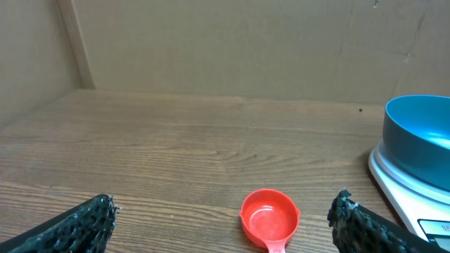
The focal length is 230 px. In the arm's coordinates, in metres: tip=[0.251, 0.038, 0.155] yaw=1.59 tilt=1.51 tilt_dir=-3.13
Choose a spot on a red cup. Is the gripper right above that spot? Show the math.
Red cup: at (269, 214)
Spot straight below the gripper: below the picture
Gap right in the picture ≈ 0.056 m
Gap up in the picture ≈ 0.122 m
Picture right, in the arm's axes = (cos(yaw), sin(yaw)) = (cos(1.59), sin(1.59)) = (-0.019, 1.000)
Picture up, in the arm's axes = (-sin(yaw), cos(yaw)) = (-1.000, -0.019)
Move = gap right × picture right + gap up × picture up = 0.056 × (-0.019, 1.000) + 0.122 × (-1.000, -0.019) = (-0.123, 0.054) m
Goal = tip + move = (0.251, 0.038) + (-0.123, 0.054) = (0.128, 0.092) m
Distance to move = √((-0.123)² + 0.054²) = 0.134 m
Lined up (within 0.02 m)? 0.134 ≥ 0.02, so no
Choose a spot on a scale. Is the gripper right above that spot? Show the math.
Scale: at (419, 200)
Spot straight below the gripper: below the picture
Gap right in the picture ≈ 0.242 m
Gap up in the picture ≈ 0.131 m
Picture right, in the arm's axes = (cos(yaw), sin(yaw)) = (cos(1.59), sin(1.59)) = (-0.019, 1.000)
Picture up, in the arm's axes = (-sin(yaw), cos(yaw)) = (-1.000, -0.019)
Move = gap right × picture right + gap up × picture up = 0.242 × (-0.019, 1.000) + 0.131 × (-1.000, -0.019) = (-0.136, 0.240) m
Goal = tip + move = (0.251, 0.038) + (-0.136, 0.240) = (0.115, 0.278) m
Distance to move = √((-0.136)² + 0.240²) = 0.276 m
Lined up (within 0.02 m)? 0.276 ≥ 0.02, so no
